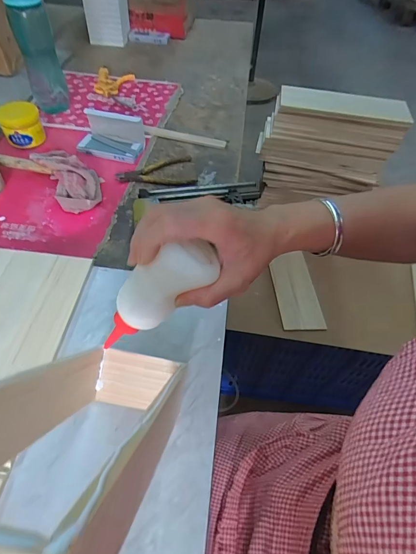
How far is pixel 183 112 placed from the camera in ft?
2.71

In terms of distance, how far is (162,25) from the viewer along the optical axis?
1.18 m

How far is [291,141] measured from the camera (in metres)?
0.77

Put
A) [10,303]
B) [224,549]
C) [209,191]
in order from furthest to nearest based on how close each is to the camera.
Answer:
[209,191], [10,303], [224,549]

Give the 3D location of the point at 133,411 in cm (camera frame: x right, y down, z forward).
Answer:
(-8.2, 14.7, 35.3)

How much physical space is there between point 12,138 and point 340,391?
3.458 ft

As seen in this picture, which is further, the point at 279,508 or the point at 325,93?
the point at 325,93

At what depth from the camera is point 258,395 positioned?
40.00 inches

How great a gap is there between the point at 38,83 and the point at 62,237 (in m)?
0.49

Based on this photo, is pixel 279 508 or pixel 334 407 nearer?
pixel 279 508

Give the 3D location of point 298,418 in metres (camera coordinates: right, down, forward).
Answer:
(0.120, 0.189, 0.435)

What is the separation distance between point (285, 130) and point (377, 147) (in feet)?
0.68

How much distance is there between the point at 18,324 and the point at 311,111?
0.70m

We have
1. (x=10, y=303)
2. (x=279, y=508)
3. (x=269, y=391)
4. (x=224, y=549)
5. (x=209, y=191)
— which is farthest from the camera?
(x=269, y=391)

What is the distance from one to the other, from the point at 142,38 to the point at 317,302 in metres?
1.07

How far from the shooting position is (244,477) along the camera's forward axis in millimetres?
385

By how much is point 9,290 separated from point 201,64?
2.762 ft

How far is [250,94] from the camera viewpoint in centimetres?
237.7

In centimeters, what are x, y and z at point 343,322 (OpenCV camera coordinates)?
(30.6, 10.3, 74.9)

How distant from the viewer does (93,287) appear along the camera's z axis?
1.495 ft

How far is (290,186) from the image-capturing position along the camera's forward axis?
0.86 metres

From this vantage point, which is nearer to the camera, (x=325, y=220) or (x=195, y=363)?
(x=325, y=220)

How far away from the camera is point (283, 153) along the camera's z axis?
79.6 cm
